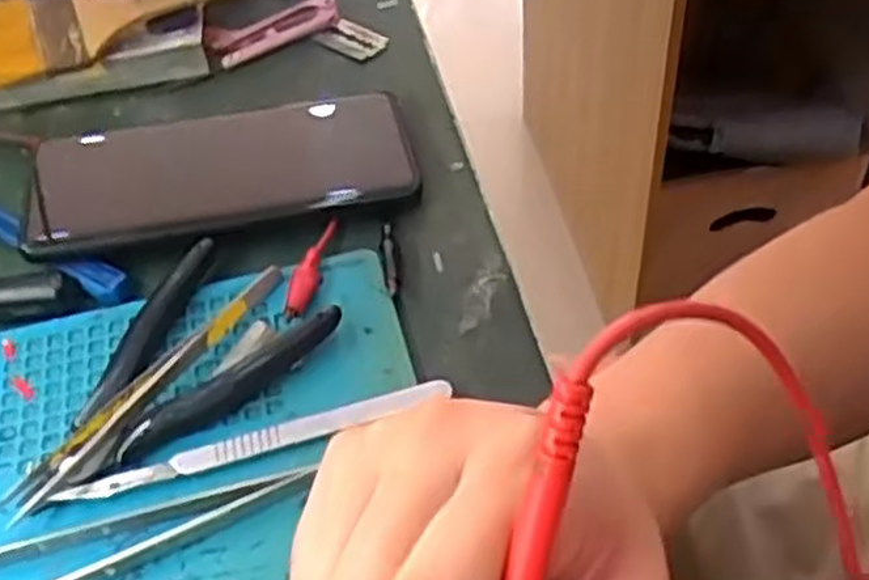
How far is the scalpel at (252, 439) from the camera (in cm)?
31.8
